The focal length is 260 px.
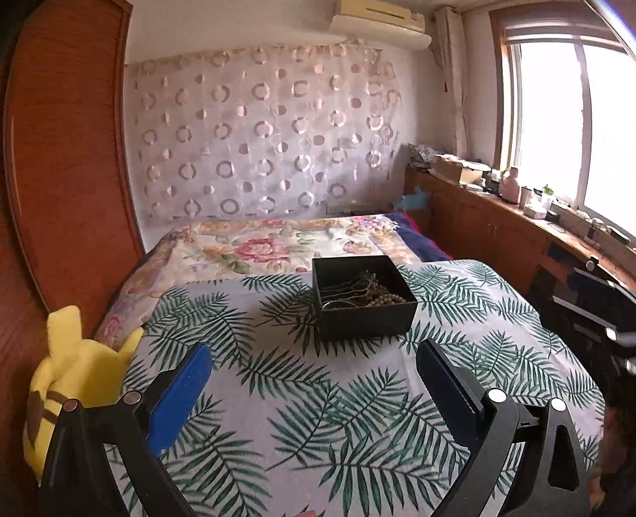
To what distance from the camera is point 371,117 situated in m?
1.920

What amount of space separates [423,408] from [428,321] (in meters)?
0.150

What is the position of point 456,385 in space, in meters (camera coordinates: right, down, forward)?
(0.049, 0.044, 0.072)

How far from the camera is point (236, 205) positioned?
2.069 m

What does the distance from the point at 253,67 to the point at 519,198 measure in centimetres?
216.3

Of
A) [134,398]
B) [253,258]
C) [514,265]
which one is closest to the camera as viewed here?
[134,398]

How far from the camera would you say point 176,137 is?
167.9 centimetres

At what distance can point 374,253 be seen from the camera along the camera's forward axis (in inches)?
45.92

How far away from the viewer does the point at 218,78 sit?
1.541m

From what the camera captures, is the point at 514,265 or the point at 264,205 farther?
the point at 264,205

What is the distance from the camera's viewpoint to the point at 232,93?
1.634 m

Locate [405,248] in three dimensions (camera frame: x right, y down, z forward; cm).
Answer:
(43.9, -5.4, 123.0)

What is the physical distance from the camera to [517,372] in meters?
0.249

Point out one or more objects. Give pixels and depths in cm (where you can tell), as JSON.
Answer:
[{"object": "yellow plush toy", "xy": [74, 375]}, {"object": "open black box", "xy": [365, 317], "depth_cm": 30.8}, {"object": "palm-leaf cloth", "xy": [298, 425], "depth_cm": 22.1}, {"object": "jewelry", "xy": [363, 294], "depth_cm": 39.3}]

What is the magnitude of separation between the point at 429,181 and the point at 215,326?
2.018 m

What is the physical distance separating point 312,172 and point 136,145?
1.568 metres

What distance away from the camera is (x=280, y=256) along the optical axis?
3.673 ft

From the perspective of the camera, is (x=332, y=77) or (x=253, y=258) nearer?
(x=253, y=258)
